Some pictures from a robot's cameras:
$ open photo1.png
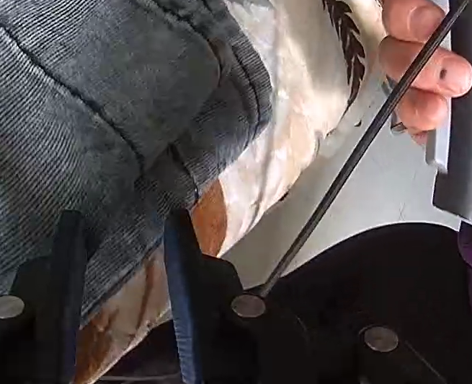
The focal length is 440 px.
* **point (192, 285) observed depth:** 94 mm
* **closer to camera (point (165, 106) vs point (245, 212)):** point (165, 106)
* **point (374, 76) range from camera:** 400 mm
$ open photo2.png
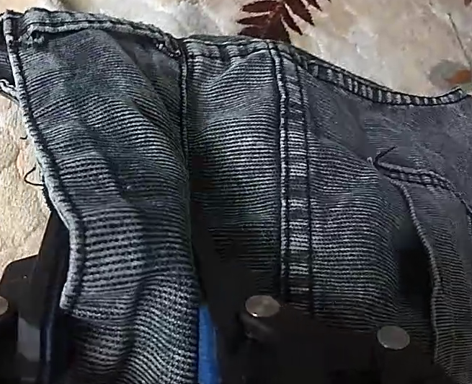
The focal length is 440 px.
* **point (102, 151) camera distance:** 115 mm
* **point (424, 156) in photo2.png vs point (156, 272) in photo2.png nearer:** point (156, 272) in photo2.png
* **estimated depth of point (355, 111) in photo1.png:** 368 mm
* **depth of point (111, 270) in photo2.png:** 95 mm
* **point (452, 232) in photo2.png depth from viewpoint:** 168 mm
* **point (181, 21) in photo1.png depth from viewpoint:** 161 mm
